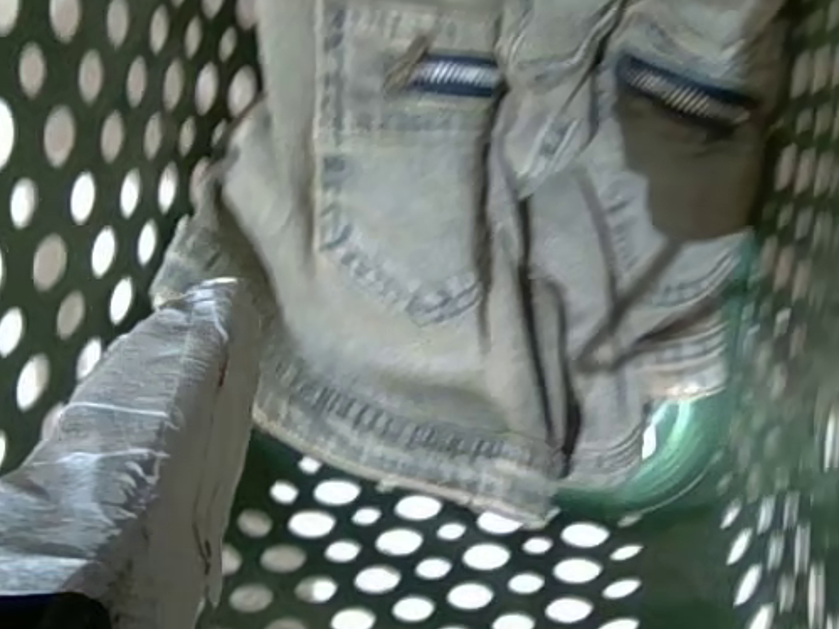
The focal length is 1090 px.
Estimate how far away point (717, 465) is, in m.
0.455
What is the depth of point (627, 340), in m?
0.458
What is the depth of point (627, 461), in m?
0.463
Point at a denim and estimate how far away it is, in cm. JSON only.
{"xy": [473, 206], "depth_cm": 43.2}
